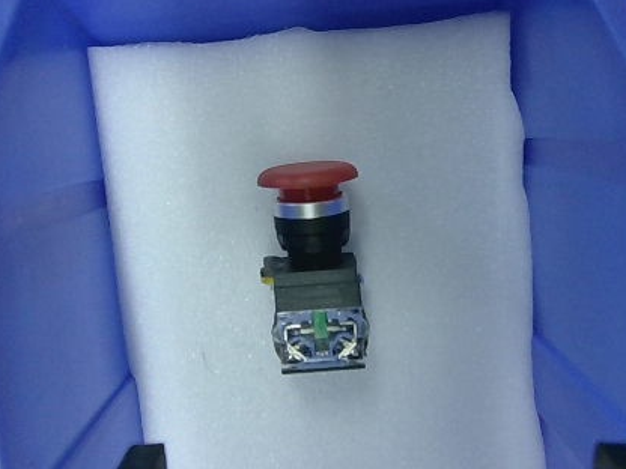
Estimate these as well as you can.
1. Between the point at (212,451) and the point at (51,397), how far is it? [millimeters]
97
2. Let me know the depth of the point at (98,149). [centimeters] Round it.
28
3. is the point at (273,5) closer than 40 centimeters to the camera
Yep
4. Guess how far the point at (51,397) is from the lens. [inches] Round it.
9
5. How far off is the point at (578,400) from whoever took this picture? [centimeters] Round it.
25
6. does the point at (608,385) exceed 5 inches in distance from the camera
Yep
